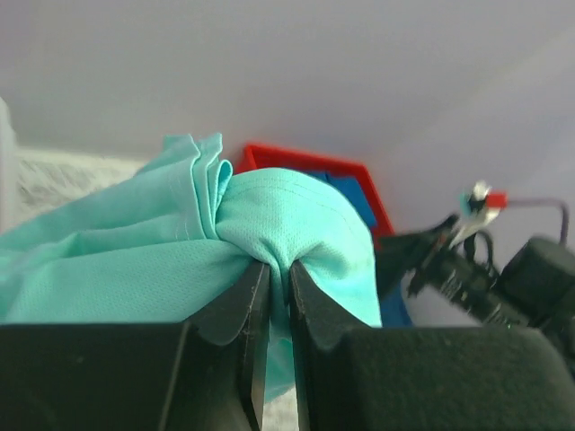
Input: Checking: how far is point x=443, y=123 from my camera right now?
Options: 341.3 cm | 87.2 cm | 172.5 cm | 44.0 cm
Output: 87.2 cm
Input: In this picture, how far from the camera is point x=161, y=231?
Options: 19.7 cm | 9.3 cm | 13.5 cm
Output: 13.5 cm
Input: distance camera point x=104, y=215
Options: 8.2 cm | 15.0 cm
Output: 15.0 cm
Input: camera to point x=228, y=279 distance pls
Options: 42.6 cm | 18.9 cm | 12.6 cm | 28.4 cm
Output: 12.6 cm
Input: Can you tell how far point x=179, y=237 is from the camera?
Options: 13.2 cm | 21.0 cm
Output: 13.2 cm
